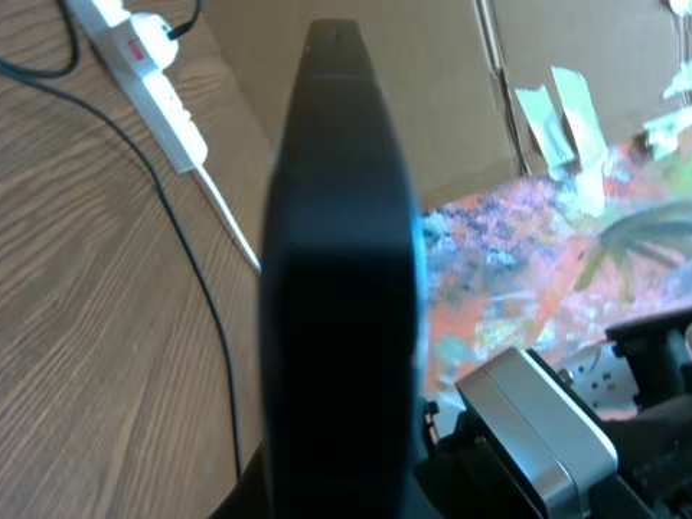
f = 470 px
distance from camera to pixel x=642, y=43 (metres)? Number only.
0.823
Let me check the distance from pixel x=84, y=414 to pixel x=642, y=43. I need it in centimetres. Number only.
98.8
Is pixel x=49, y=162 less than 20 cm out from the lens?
no
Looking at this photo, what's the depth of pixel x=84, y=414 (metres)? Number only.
0.283
